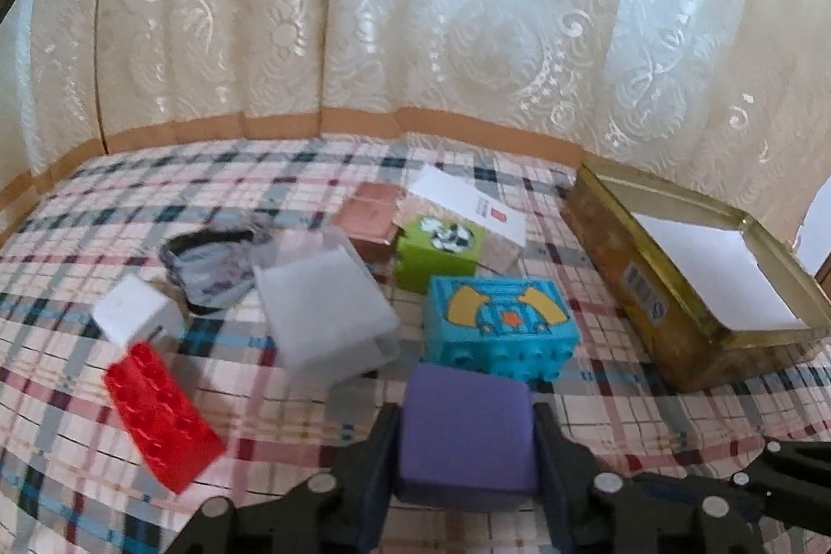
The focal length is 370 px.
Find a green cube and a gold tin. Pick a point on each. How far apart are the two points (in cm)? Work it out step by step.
Green cube: at (433, 246), depth ≈ 18.3 cm
Gold tin: at (694, 353), depth ≈ 17.4 cm
Offset in the image plane ≈ 15.2 cm
Depth offset = 18.3 - 17.4 = 0.9 cm
Straight-line distance = √(offset in the image plane² + depth offset²) = √(15.2² + 0.9²) = 15.2 cm
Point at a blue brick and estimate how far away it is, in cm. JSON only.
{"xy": [513, 328], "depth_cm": 15.5}
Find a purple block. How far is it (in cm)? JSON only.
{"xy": [466, 445], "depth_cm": 9.5}
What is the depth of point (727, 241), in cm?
36.0
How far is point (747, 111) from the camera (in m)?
0.30
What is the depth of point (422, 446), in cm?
9.2
